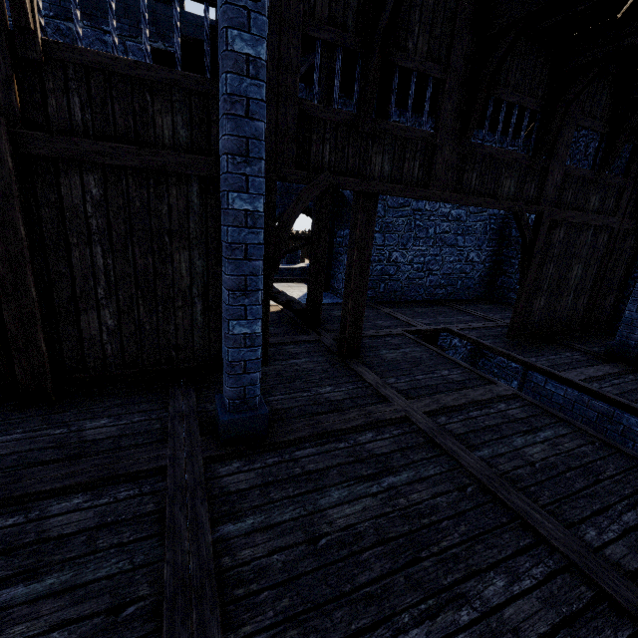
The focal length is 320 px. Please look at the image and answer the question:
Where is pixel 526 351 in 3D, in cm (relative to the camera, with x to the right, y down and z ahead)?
(483, 75, 742)

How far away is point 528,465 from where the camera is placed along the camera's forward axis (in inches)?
144

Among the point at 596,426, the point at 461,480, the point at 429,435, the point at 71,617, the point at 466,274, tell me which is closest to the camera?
the point at 71,617

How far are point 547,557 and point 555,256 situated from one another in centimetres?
706

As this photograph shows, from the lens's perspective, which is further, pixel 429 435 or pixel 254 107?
pixel 429 435

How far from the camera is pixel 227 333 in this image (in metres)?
3.29

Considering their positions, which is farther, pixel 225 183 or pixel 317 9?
pixel 317 9

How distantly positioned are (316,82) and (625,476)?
6.20m

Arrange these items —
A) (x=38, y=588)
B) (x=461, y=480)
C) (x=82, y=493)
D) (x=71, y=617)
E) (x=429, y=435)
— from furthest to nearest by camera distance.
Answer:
1. (x=429, y=435)
2. (x=461, y=480)
3. (x=82, y=493)
4. (x=38, y=588)
5. (x=71, y=617)

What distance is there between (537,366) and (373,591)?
599cm

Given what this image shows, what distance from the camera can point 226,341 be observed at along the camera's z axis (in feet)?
10.9

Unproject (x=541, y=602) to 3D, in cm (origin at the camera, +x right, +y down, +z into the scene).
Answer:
(159, 203, 228)

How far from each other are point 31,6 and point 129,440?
450 centimetres

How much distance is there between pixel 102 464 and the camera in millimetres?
3154

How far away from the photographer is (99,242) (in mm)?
3953

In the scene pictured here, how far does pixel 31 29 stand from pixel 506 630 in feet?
21.3

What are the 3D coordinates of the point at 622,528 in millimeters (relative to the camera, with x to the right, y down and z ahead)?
(2790, 1928, 2932)

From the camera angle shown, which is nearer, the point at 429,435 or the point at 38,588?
the point at 38,588

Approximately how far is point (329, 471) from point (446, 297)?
1045cm

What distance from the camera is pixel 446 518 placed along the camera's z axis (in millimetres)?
2906

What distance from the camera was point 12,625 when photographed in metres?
1.93

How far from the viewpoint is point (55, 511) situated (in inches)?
105

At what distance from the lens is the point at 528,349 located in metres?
7.55
